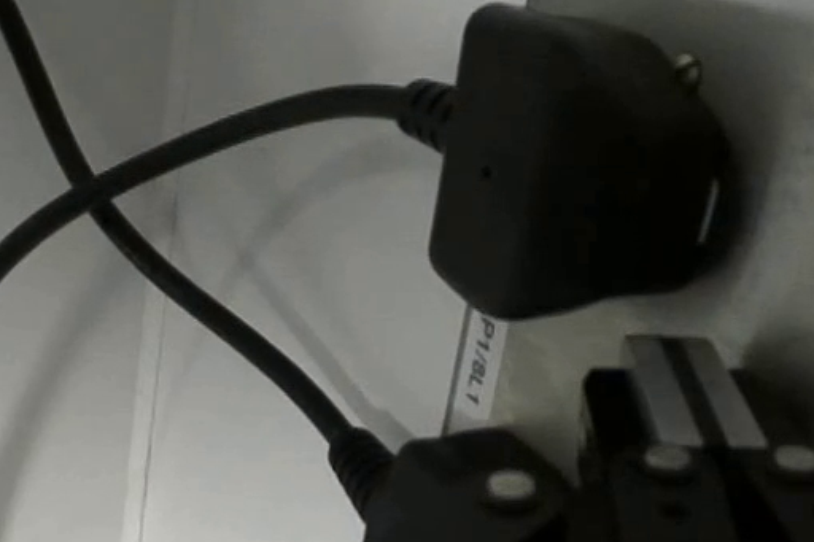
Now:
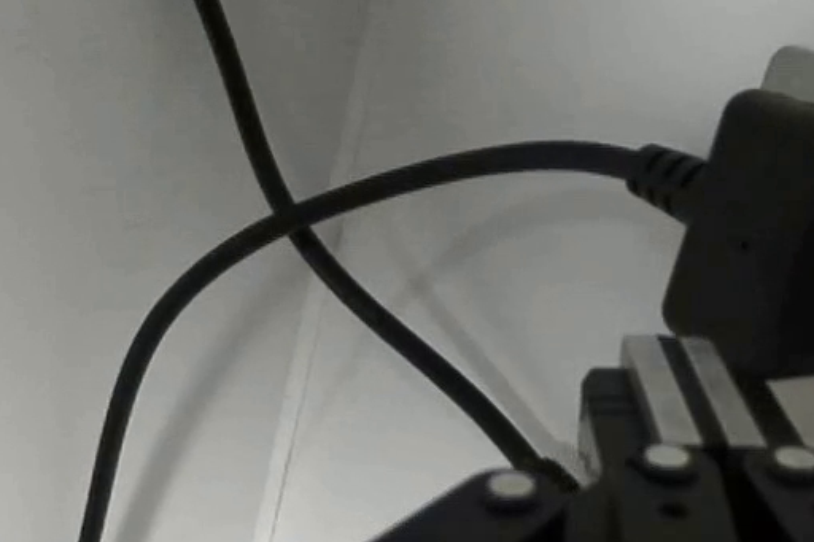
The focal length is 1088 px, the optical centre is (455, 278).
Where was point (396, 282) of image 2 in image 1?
[227, 261]
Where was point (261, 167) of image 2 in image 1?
[59, 144]
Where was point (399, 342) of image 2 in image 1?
[209, 318]
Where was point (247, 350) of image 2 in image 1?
[87, 343]
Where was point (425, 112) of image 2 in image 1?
[236, 74]
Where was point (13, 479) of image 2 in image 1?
out of view
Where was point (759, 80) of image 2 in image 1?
out of view
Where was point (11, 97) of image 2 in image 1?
out of view
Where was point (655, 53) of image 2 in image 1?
out of view
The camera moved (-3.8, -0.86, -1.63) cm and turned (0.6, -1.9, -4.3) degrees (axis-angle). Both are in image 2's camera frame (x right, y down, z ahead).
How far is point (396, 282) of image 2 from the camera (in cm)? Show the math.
In image 1: (227, 261)
Lens distortion: small
Without the rotation = (227, 261) rotated by (-0.6, 1.9, 4.3) degrees = (266, 257)
Disparity in x = 266 - 396 = -130 px
Pixels from centre = 266 - 455 = -189 px
Depth = (focal length · move right - pixels from centre · move ahead) / disparity = (1088 · (-3.8) - (-189) · (-1.63)) / (-130) = (-4134.4 - 308.07) / (-130) = -4442.47 / (-130) = 34.2 cm
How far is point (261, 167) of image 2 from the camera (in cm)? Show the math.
In image 1: (59, 144)
Lens distortion: small
Without the rotation = (59, 144) rotated by (-0.6, 1.9, 4.3) degrees = (110, 129)
Disparity in x = 110 - 261 = -151 px
Pixels from centre = 110 - 455 = -345 px
Depth = (focal length · move right - pixels from centre · move ahead) / disparity = (1088 · (-3.8) - (-345) · (-1.63)) / (-151) = (-4134.4 - 562.35) / (-151) = -4696.75 / (-151) = 31.1 cm
